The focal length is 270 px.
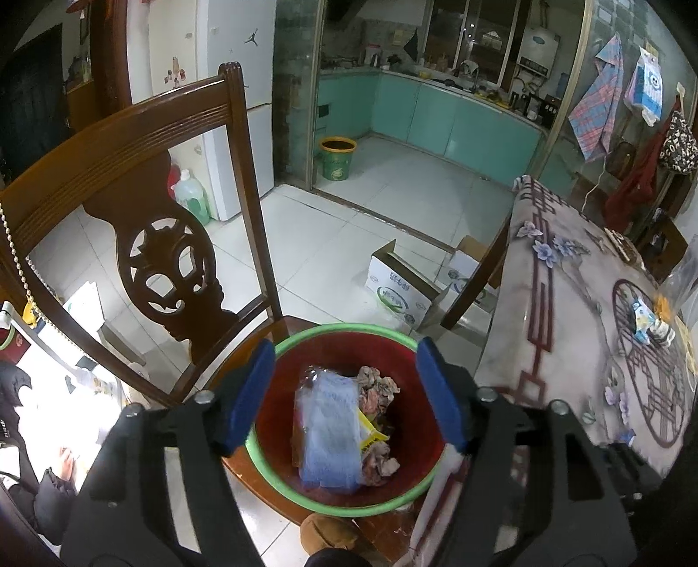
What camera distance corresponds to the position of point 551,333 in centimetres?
26.8

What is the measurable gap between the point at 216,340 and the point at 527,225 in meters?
0.655

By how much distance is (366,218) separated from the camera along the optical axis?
1606 millimetres

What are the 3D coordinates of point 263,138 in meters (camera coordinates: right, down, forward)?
(-0.496, -0.796, 1.388)

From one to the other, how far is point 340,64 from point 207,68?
1.337 meters

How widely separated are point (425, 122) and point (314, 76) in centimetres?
150.1

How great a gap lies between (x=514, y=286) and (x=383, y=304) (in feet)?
2.873

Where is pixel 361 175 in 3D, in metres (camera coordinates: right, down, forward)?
(0.108, -0.760, 1.970)

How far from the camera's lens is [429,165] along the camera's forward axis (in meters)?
2.276

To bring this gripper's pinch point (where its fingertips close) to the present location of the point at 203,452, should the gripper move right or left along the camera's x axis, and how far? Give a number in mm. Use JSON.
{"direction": "left", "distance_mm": 37}

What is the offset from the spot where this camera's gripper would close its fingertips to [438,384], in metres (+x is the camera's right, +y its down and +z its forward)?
(0.032, 0.004, -0.045)

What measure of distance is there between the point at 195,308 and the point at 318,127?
5.910 ft

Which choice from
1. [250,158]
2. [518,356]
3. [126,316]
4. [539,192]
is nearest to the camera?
[518,356]

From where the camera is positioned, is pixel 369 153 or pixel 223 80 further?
pixel 369 153

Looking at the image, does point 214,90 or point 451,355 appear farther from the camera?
point 451,355

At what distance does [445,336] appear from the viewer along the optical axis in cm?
111.3

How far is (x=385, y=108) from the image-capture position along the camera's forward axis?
2.356 meters

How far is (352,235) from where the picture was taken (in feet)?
4.868

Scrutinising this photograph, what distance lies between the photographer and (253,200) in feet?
1.383

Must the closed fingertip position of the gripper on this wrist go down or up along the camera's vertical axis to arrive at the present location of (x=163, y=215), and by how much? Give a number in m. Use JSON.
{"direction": "up", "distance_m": 0.116}

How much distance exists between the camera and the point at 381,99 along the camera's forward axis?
2.298m

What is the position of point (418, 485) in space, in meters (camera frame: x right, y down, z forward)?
(0.072, 0.217, 0.205)

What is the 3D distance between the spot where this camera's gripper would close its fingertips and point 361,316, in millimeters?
1029

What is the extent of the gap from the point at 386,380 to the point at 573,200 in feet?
4.241

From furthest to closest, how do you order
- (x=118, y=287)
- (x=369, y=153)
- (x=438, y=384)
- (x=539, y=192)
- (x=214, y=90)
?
1. (x=369, y=153)
2. (x=118, y=287)
3. (x=539, y=192)
4. (x=214, y=90)
5. (x=438, y=384)

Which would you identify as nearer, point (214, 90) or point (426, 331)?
point (214, 90)

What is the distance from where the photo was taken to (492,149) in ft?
6.816
